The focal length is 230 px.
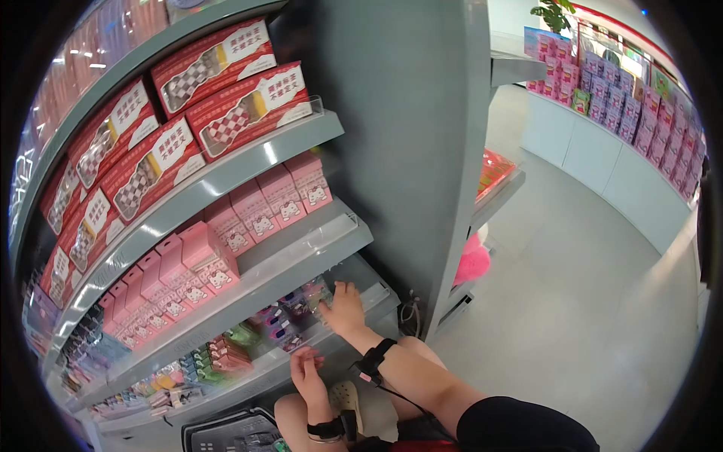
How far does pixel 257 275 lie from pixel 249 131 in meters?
0.290

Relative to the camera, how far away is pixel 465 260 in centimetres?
48.9

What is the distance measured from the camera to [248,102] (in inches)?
11.31

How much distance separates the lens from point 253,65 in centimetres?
26.0

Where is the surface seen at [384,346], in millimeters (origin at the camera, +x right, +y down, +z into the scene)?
(41, 220, 404)

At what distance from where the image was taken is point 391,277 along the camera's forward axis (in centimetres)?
77.1

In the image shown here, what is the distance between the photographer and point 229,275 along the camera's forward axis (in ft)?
1.405

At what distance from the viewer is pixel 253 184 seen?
0.487 m

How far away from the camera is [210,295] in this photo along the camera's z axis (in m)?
0.414

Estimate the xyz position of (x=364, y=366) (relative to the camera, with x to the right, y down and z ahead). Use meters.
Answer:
(0.003, 0.264, 0.399)

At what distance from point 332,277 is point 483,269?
1.586 feet

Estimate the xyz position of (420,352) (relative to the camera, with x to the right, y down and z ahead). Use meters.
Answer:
(0.117, 0.244, 0.414)

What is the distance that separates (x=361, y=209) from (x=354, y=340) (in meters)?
0.369

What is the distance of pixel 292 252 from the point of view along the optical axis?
1.593ft

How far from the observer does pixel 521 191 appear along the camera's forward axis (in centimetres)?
170.7

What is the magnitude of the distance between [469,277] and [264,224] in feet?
1.636
